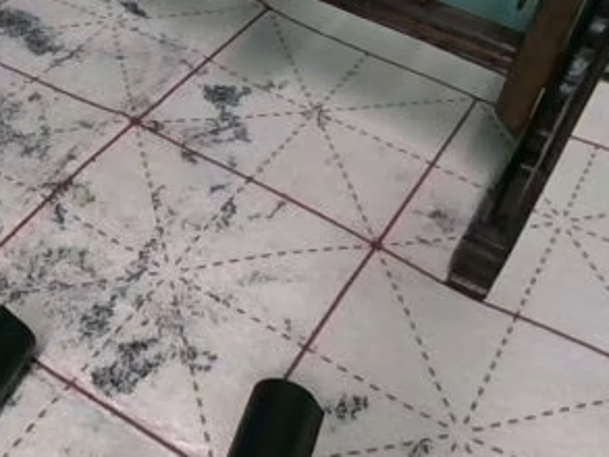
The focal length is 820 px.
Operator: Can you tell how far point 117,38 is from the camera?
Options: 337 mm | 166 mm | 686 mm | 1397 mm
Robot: 337 mm
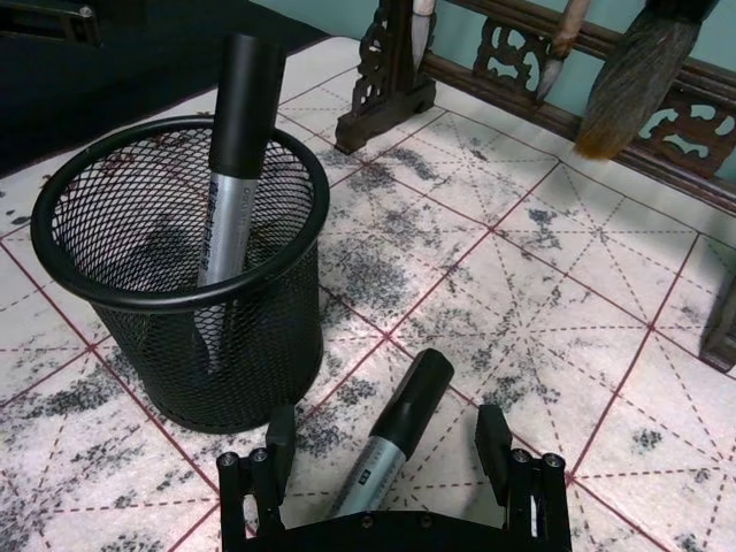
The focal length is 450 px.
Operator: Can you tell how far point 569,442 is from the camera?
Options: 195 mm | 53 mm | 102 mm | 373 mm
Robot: 195 mm
